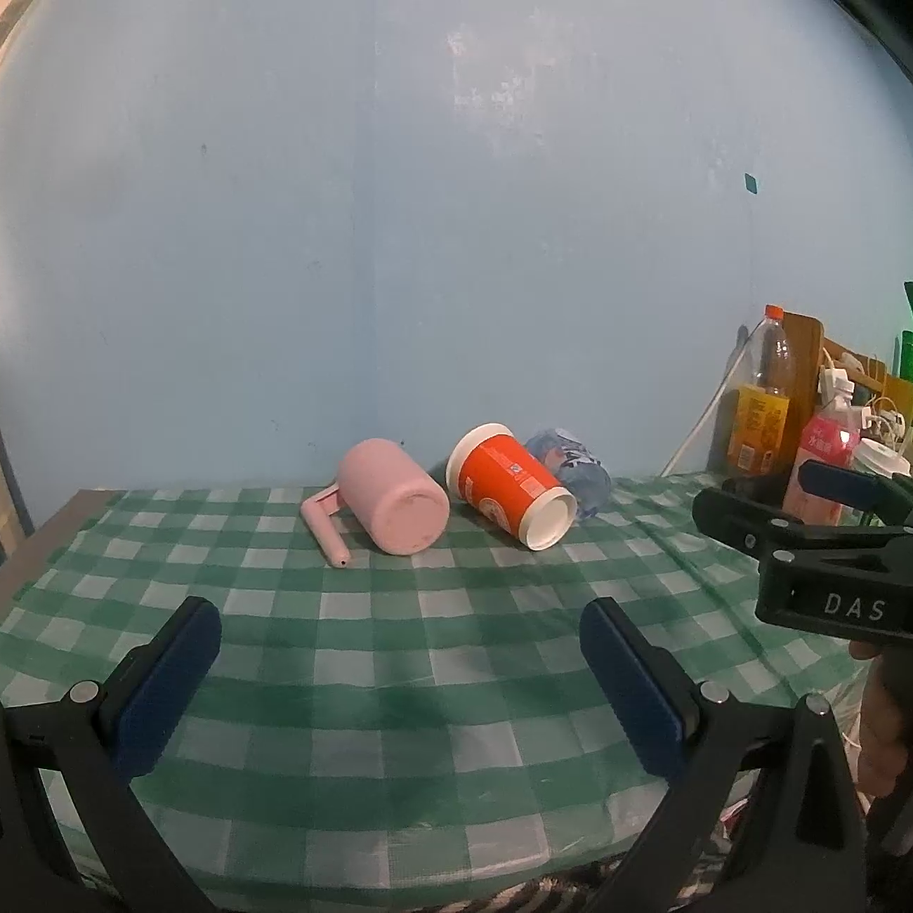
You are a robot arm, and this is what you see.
**Question:** Which of the pink mug at pixel (x=394, y=498) and the blue plastic bottle at pixel (x=566, y=458) is at the front, depth-wise?
**Answer:** the pink mug

**Question:** The orange paper cup at pixel (x=491, y=470) — how wide is it in reality? No need to be exact.
**Answer:** 3 in

**Question:** So how far away from us is the orange paper cup at pixel (x=491, y=470) in this picture? No need to be exact.
**Answer:** 15 in

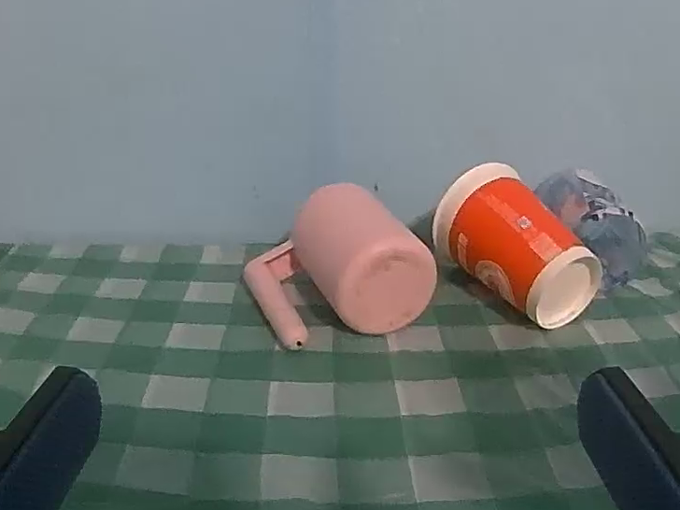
**Question:** The orange cup at pixel (x=491, y=224) — how wide is it in reality? No need to be exact.
**Answer:** 3 in

**Question:** So how far away from us is the orange cup at pixel (x=491, y=224) in this picture? No need to be exact.
**Answer:** 15 in

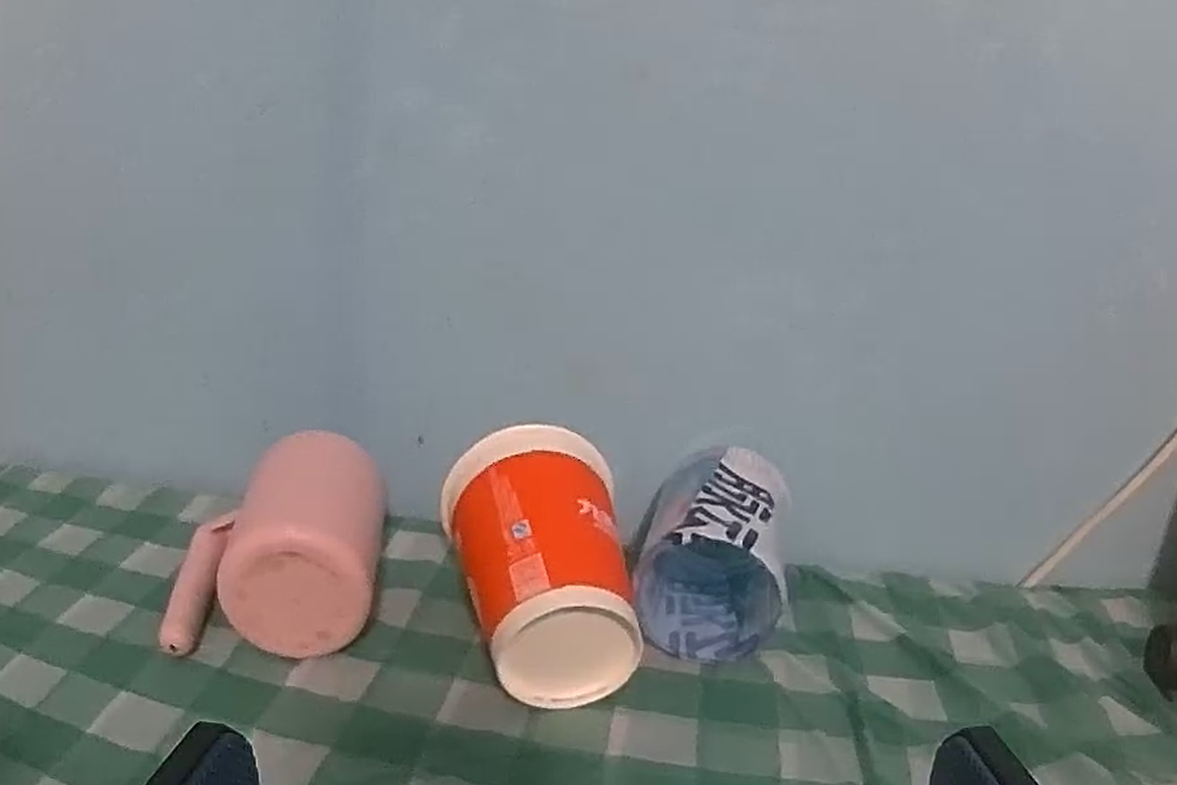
**Question:** So how far away from us is the pink mug at pixel (x=285, y=561) in this picture? No need to be exact.
**Answer:** 13 in

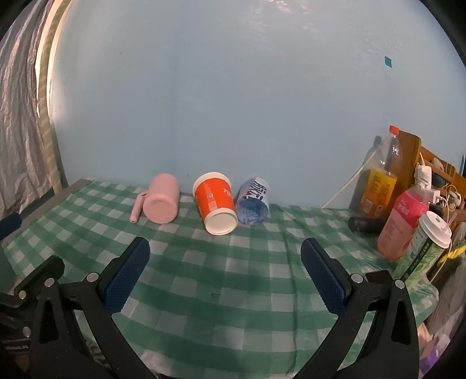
**Question:** So how far away from us is the orange paper cup at pixel (x=212, y=187) in this picture? No need to be exact.
**Answer:** 14 in

